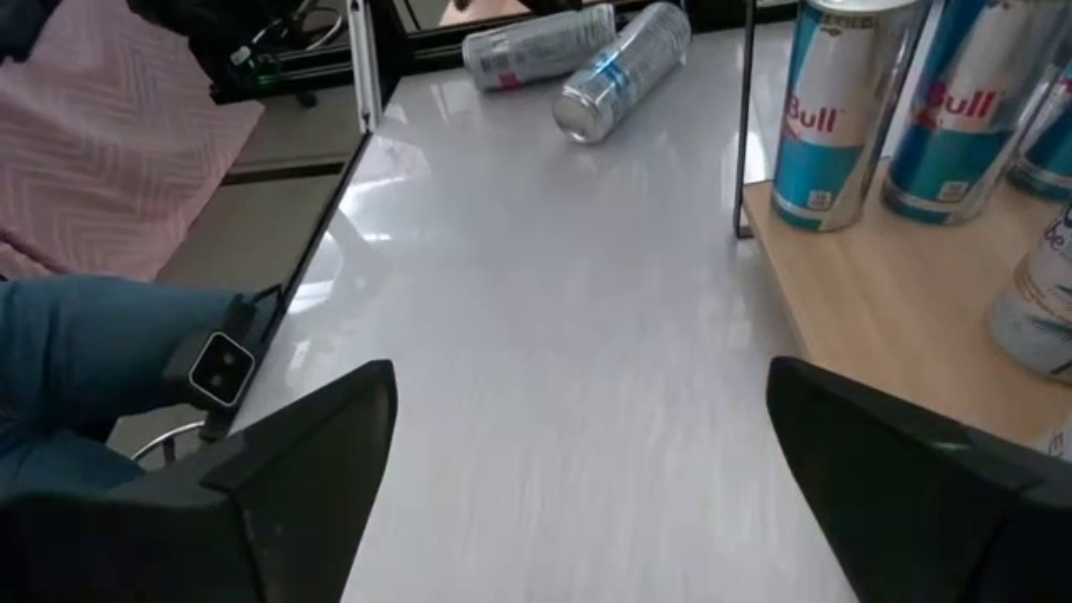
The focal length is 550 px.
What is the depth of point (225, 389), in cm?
38.7
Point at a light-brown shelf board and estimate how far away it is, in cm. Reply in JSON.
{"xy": [891, 283], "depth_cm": 29.4}
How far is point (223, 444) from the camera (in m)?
0.070
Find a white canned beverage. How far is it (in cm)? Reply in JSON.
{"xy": [1032, 304], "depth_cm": 23.2}
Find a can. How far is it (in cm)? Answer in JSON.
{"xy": [858, 34], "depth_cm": 23.1}
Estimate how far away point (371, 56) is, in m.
0.598
